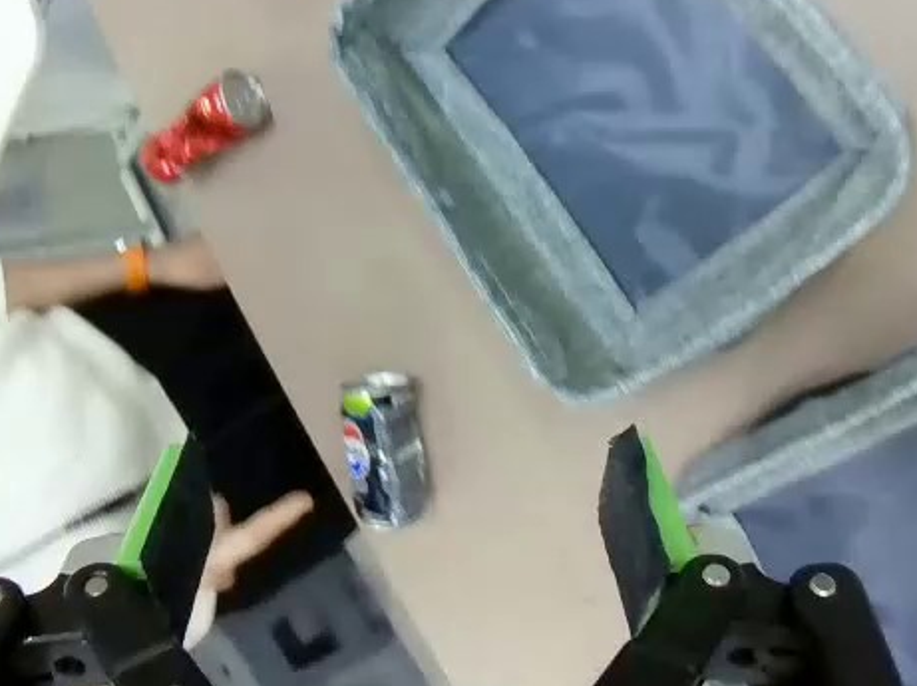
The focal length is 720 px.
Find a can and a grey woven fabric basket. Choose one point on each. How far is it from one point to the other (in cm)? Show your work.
Can: pixel (384, 446), depth ≈ 50.4 cm
Grey woven fabric basket: pixel (631, 217), depth ≈ 40.4 cm
Difference across the image ≈ 21.1 cm
Depth difference = 50.4 - 40.4 = 10.0 cm
Straight-line distance = √(difference across the image² + depth difference²) = √(21.1² + 10.0²) = 23.3 cm
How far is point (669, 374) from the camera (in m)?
0.41
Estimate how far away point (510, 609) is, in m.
0.51
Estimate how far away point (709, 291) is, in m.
0.37
